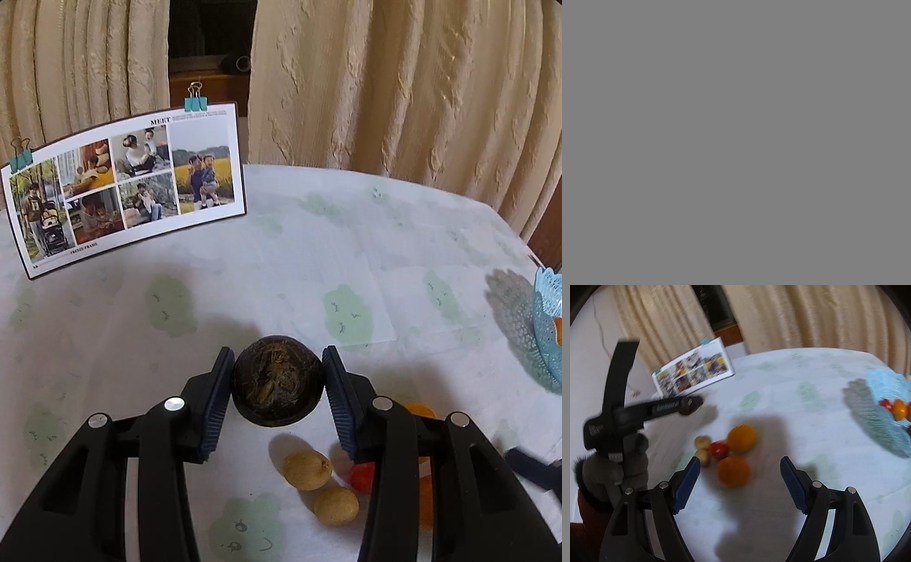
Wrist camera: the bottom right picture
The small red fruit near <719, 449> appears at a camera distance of 17.7cm.
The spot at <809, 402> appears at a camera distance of 21.0cm.
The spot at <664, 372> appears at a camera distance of 39.8cm.
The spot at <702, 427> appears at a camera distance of 26.3cm.
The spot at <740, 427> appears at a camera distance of 17.8cm.
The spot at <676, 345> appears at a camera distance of 61.7cm.
